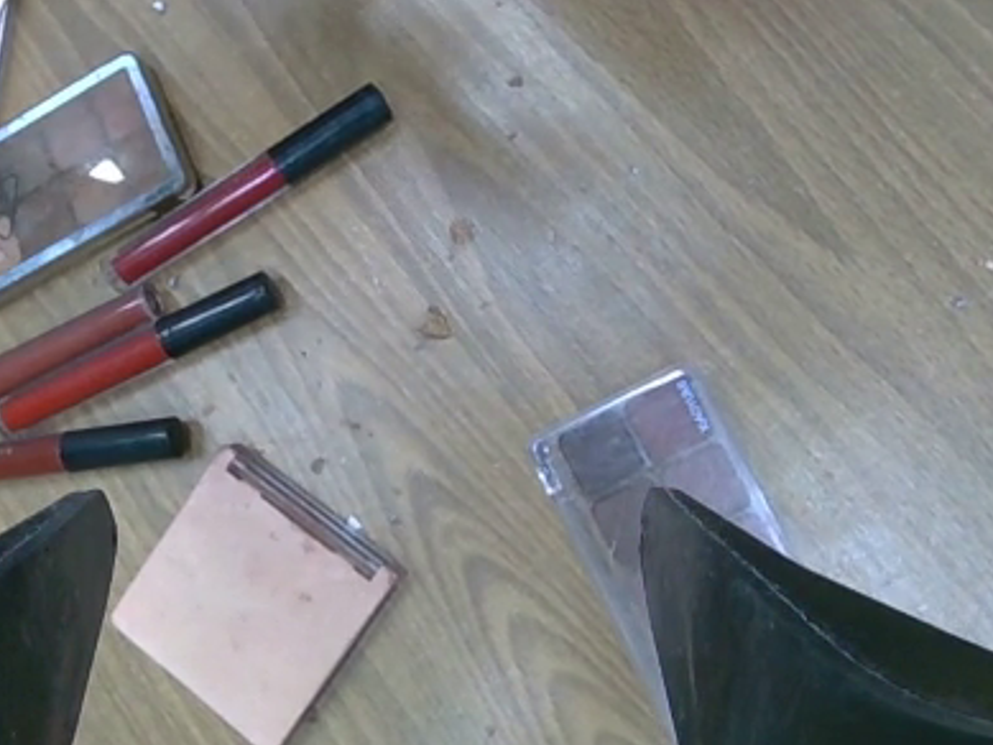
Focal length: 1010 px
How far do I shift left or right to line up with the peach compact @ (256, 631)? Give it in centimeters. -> 4.0 centimeters to the left.
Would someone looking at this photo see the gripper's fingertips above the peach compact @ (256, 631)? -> Yep.
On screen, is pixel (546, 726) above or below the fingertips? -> Below.
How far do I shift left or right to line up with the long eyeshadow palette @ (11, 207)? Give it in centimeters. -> 12.5 centimeters to the left.
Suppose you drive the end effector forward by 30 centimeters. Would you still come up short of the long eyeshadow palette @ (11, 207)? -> Nope.
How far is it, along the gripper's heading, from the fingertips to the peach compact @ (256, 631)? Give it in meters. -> 0.054 meters.
